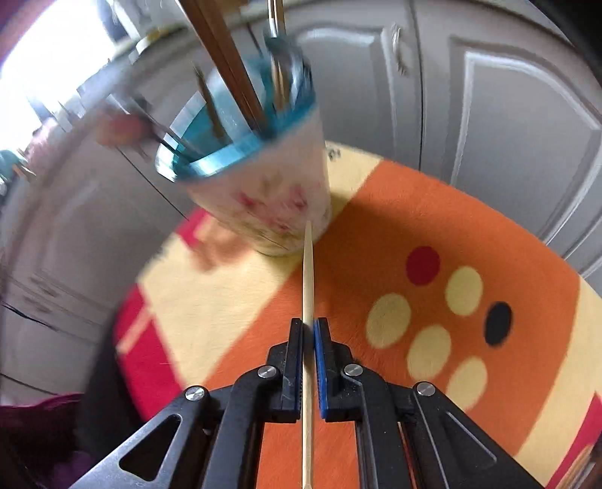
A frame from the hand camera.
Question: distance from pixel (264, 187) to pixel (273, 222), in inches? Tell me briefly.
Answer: The distance from pixel (264, 187) to pixel (273, 222) is 1.4 in.

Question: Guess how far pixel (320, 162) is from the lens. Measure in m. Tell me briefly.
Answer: Pixel (320, 162) lies at roughly 0.151 m from the camera.

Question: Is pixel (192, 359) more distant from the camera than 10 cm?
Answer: yep

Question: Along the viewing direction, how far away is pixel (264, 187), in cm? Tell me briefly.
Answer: The depth of pixel (264, 187) is 12.7 cm.

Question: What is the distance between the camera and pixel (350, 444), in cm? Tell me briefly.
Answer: Seen from the camera, pixel (350, 444) lies at a depth of 12.4 cm.

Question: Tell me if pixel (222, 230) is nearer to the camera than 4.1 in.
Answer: nope

